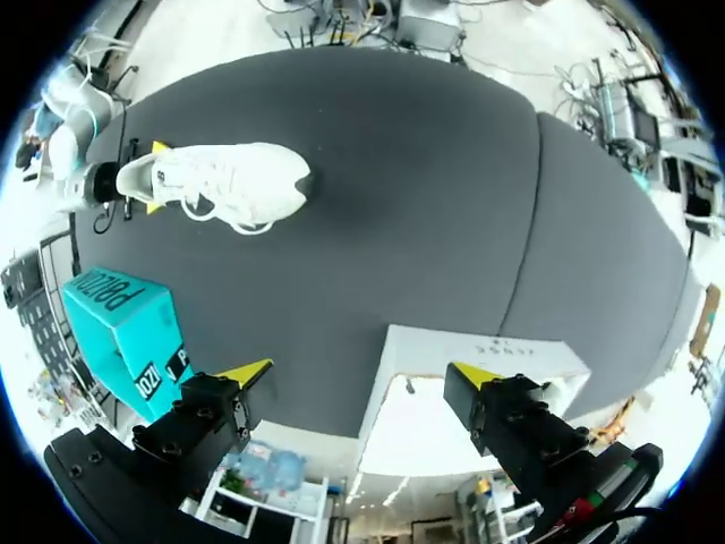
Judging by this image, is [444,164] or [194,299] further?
[194,299]

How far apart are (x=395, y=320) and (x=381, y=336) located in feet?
0.11

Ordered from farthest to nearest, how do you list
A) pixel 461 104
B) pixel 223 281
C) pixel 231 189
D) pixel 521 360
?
pixel 223 281 → pixel 521 360 → pixel 461 104 → pixel 231 189

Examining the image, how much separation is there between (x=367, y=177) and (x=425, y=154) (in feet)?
0.26

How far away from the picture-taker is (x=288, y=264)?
1.052ft

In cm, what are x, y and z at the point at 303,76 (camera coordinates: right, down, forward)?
(-8.2, -27.4, 23.1)

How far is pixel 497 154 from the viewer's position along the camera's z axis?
25.5cm

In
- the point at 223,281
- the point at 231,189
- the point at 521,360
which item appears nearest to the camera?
the point at 231,189

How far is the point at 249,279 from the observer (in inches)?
13.04

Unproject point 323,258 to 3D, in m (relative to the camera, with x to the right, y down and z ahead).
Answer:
(-0.053, -0.026, 0.315)

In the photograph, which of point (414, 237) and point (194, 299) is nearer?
point (414, 237)

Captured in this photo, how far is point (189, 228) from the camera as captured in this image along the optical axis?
0.31 m

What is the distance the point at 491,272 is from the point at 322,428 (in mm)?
451

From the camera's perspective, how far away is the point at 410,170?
0.894 ft

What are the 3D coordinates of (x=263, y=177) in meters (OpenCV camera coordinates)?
(-0.104, -0.106, 0.220)

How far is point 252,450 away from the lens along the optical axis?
1.60 m

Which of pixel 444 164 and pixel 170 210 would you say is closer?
pixel 444 164

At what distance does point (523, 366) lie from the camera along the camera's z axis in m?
0.27

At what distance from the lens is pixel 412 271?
315mm

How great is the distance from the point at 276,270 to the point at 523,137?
0.41m

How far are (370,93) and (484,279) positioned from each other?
0.30 meters

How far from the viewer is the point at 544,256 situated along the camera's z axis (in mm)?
295

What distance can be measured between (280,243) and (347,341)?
0.18 meters
